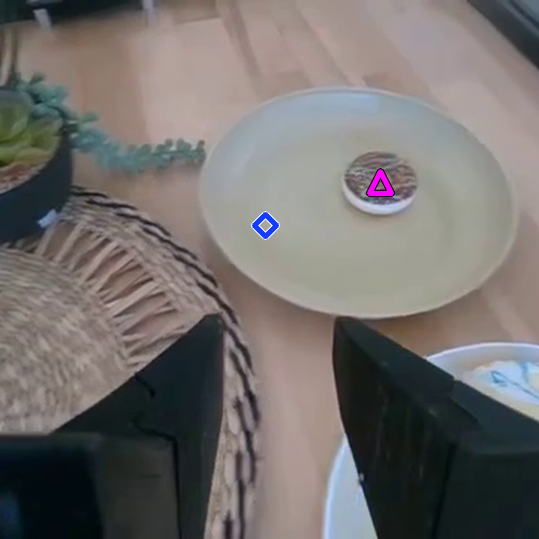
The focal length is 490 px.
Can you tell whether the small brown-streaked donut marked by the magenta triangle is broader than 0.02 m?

yep

